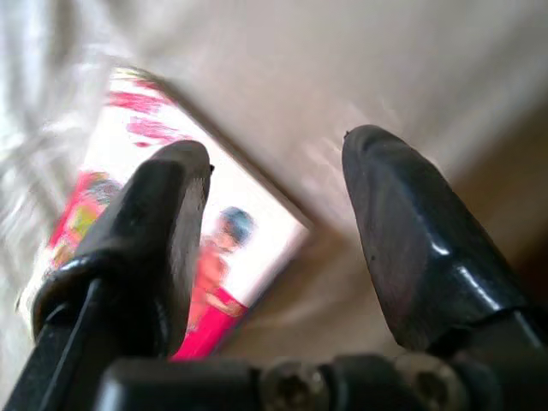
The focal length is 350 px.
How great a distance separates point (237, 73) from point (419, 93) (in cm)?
9.1

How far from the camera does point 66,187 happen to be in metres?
0.25

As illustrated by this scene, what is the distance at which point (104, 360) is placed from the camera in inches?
2.35

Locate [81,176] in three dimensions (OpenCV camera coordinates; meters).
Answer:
(-0.134, -0.019, 0.241)

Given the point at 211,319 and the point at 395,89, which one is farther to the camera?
the point at 211,319

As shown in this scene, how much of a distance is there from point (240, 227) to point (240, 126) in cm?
5.3

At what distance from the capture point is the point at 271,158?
0.17 meters

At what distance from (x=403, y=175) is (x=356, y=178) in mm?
18

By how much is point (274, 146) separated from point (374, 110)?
0.05 meters

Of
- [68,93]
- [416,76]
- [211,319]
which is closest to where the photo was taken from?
[416,76]

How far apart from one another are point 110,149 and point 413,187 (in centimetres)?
20.9

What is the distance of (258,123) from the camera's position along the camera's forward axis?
0.17 meters

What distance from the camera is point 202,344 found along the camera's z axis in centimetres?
18.3

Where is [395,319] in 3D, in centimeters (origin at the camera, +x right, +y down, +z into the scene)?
(2.5, 2.4, 6.9)

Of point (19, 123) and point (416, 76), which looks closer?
point (416, 76)

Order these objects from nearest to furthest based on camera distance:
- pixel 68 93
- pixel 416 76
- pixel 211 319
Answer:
pixel 416 76
pixel 211 319
pixel 68 93

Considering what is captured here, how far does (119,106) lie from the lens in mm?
219

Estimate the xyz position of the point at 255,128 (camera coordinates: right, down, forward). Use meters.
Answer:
(-0.008, -0.038, 0.173)

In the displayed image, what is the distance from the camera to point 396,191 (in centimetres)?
6.5

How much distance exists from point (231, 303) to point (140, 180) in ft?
0.40

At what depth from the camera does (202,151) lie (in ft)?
0.31

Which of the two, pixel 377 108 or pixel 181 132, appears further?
pixel 181 132

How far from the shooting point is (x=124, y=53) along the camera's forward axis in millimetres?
215
